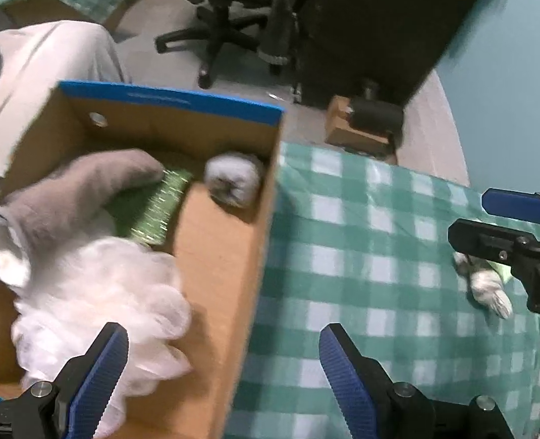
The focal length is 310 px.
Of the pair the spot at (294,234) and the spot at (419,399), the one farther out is the spot at (294,234).
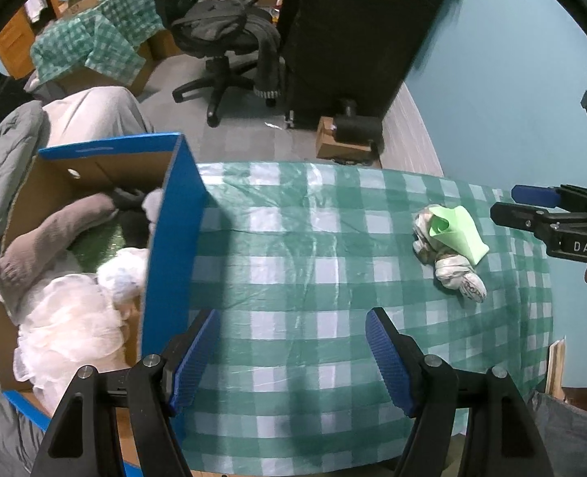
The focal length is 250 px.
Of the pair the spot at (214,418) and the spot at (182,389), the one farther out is the spot at (214,418).
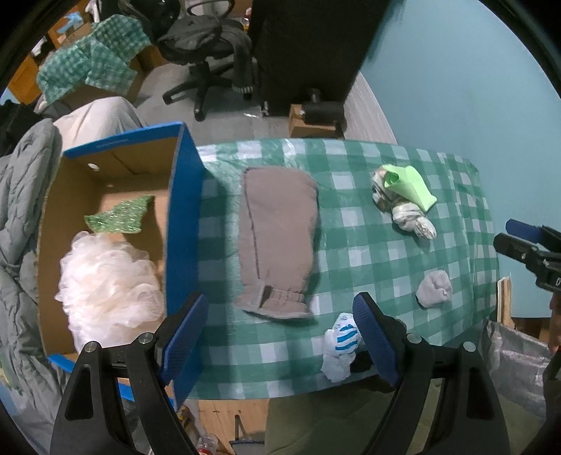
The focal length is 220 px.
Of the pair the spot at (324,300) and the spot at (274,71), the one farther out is the spot at (274,71).
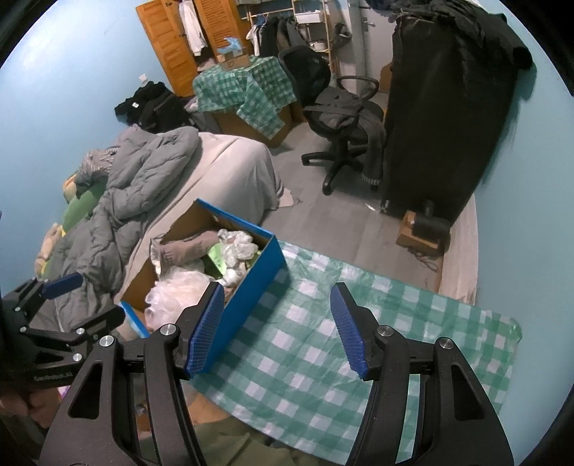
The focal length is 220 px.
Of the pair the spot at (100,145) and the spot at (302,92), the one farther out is the spot at (100,145).
